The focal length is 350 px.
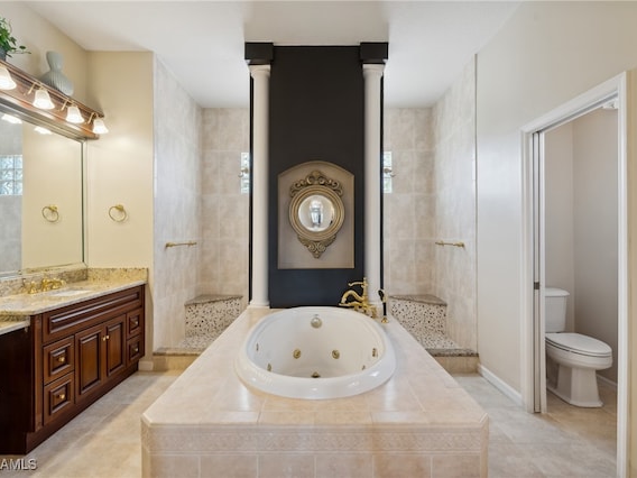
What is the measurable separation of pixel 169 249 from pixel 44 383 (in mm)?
1556

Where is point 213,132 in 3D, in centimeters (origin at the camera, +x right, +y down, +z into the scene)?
(-127, -129, 422)

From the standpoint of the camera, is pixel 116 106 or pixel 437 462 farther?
pixel 116 106

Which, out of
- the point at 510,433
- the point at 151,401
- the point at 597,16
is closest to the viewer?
the point at 597,16

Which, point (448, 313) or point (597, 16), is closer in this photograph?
point (597, 16)

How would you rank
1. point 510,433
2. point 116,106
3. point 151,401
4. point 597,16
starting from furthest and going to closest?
point 116,106, point 151,401, point 510,433, point 597,16

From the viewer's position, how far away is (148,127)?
301cm

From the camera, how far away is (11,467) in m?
1.81

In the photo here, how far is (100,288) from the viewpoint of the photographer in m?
2.58

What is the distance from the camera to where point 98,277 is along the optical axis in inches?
118

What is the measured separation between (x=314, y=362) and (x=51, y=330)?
165 centimetres

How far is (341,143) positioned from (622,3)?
6.01 ft

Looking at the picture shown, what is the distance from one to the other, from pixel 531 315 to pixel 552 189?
140 cm

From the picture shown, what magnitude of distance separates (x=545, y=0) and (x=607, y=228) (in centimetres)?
184

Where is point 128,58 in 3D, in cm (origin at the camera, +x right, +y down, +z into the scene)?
(-165, -157, 303)

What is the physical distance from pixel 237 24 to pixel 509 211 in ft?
8.08

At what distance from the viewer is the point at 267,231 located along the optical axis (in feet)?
9.71

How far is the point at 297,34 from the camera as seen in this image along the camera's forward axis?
277 cm

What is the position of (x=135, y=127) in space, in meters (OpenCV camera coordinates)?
(-1.59, -0.97, 3.02)

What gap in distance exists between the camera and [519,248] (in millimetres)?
2424

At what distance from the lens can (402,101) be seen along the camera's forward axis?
4031 mm

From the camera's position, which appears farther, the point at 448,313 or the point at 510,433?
the point at 448,313

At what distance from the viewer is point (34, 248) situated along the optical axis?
2498 mm
